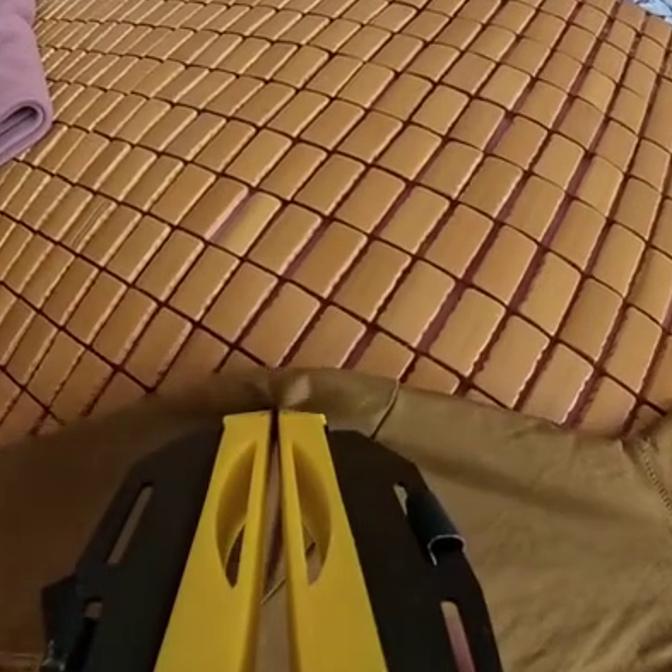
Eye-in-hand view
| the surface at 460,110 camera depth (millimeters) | 251 |
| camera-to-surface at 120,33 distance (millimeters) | 326 |
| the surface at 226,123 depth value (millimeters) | 264 |
